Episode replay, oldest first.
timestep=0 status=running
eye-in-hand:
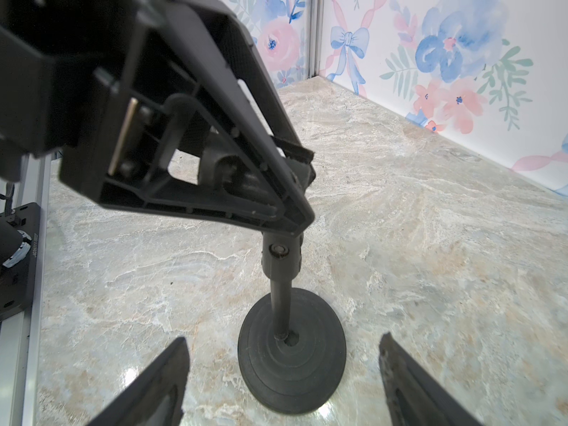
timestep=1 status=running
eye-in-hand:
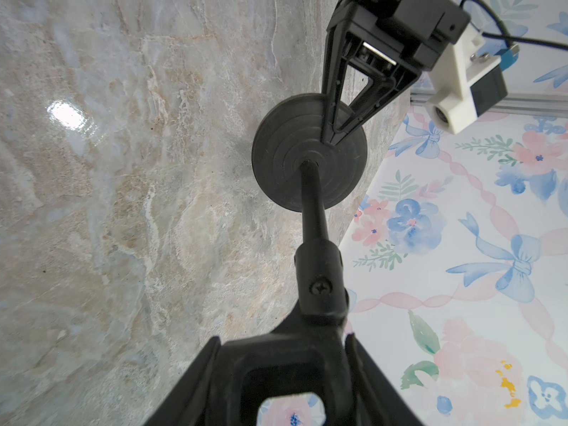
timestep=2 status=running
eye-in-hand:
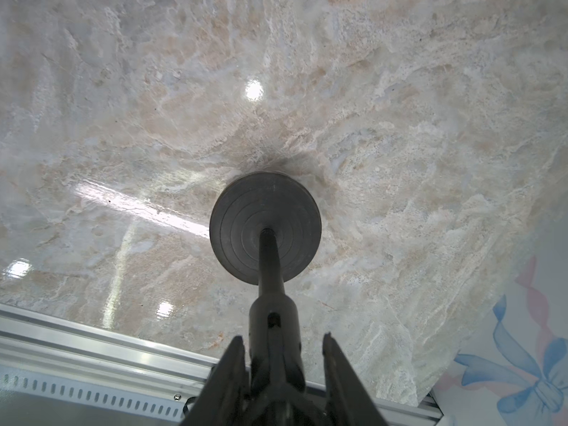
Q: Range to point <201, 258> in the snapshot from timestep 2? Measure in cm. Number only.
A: 28.9
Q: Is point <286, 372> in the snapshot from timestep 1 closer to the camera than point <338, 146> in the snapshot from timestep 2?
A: Yep.
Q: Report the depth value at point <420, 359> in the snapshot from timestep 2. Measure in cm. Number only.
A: 37.7
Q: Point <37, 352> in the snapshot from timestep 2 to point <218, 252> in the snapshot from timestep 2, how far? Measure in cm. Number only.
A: 29.5
